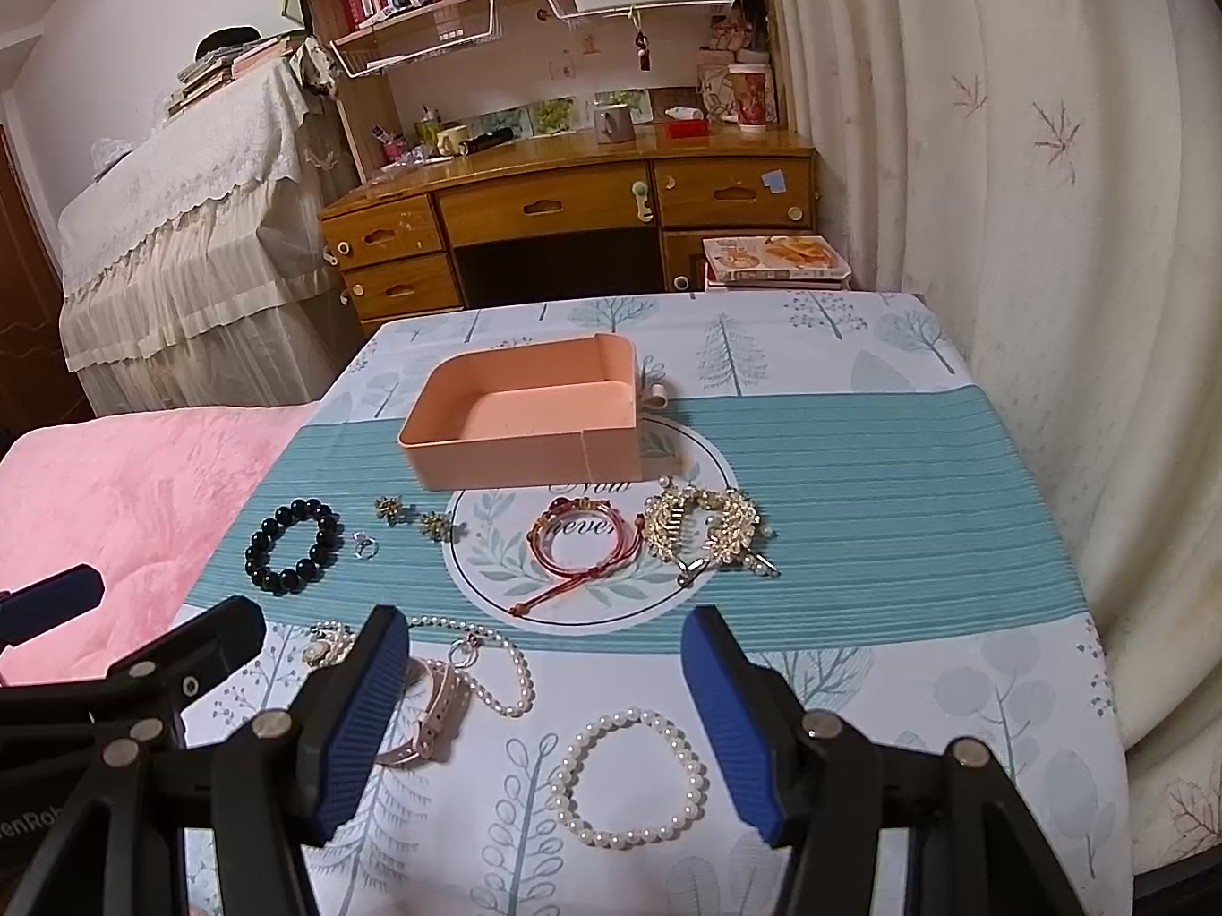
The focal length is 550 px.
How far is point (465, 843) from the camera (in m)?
0.226
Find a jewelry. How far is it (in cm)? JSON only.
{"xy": [614, 840], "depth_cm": 21.5}
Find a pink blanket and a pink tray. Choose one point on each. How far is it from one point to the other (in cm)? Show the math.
Pink blanket: at (137, 496), depth ≈ 78.0 cm
Pink tray: at (530, 415), depth ≈ 46.1 cm
Difference in the image plane ≈ 72.1 cm
Depth difference = 78.0 - 46.1 = 31.9 cm
Distance = √(difference in the image plane² + depth difference²) = √(72.1² + 31.9²) = 78.8 cm
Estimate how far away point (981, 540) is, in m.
0.275
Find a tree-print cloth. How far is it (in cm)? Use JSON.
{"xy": [923, 609], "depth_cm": 25.7}
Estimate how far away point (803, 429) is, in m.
0.388
